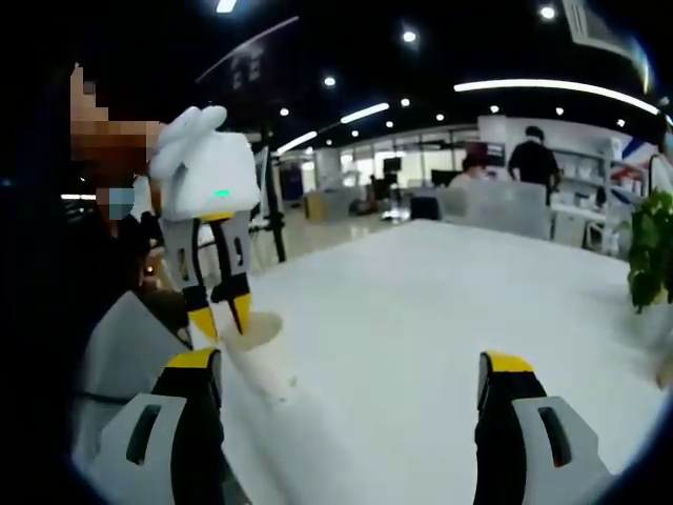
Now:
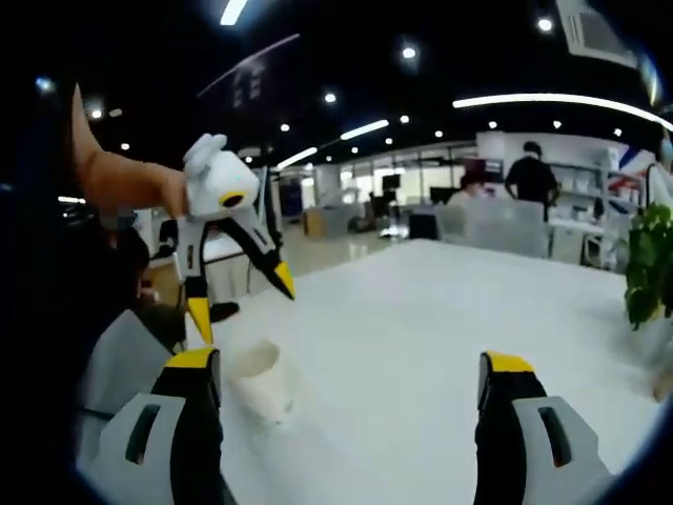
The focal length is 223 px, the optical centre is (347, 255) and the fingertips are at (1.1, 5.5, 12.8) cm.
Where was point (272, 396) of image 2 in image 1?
[276, 371]
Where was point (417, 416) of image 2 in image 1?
[421, 395]
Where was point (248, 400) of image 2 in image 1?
[252, 373]
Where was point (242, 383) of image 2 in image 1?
[246, 357]
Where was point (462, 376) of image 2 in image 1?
[463, 360]
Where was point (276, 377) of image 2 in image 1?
[280, 351]
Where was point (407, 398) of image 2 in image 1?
[410, 376]
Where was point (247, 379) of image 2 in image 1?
[251, 352]
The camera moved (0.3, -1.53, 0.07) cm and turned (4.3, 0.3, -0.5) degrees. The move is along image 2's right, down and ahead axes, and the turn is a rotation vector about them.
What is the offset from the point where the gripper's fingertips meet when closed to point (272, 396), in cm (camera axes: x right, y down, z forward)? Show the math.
Same point in image 1: (276, 371)
Lens distortion: too large to triangulate
Depth by eye ≈ 19.6 cm
Right of the camera ≈ -8.1 cm
Down from the camera ≈ 15.3 cm
Offset = (right, down, depth) - fingertips = (-8.1, 15.3, 19.6) - (1.1, 5.5, 12.8) = (-9.2, 9.8, 6.8) cm
Would closing now pinch that exact spot? no
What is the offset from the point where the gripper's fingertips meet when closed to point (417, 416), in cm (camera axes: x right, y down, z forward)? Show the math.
Same point in image 1: (421, 395)
Lens distortion: too large to triangulate
Depth by eye ≈ 22.8 cm
Right of the camera ≈ 9.3 cm
Down from the camera ≈ 21.2 cm
Offset = (right, down, depth) - fingertips = (9.3, 21.2, 22.8) - (1.1, 5.5, 12.8) = (8.2, 15.7, 10.0) cm
Would closing now pinch that exact spot? no
